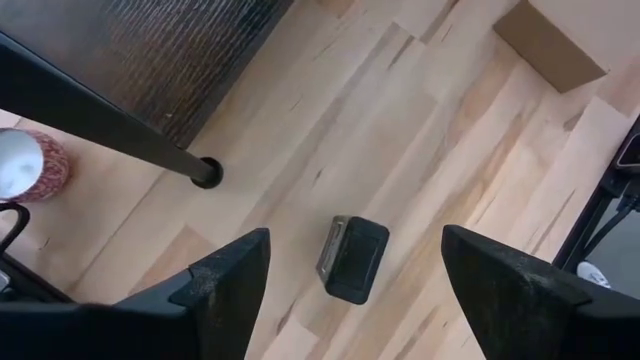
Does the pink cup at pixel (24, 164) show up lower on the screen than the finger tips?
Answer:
No.
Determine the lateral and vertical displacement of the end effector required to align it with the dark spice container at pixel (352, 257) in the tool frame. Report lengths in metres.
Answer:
The in-plane displacement from the gripper axis to the dark spice container at pixel (352, 257) amounts to 0.01 metres right and 0.07 metres down.
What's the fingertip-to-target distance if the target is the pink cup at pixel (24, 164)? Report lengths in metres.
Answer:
About 0.29 metres from the pink cup at pixel (24, 164).
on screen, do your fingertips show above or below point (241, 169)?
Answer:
The fingertips appear below point (241, 169) in the photo.
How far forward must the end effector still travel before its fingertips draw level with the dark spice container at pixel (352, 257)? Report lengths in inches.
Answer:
Close to 4 inches.
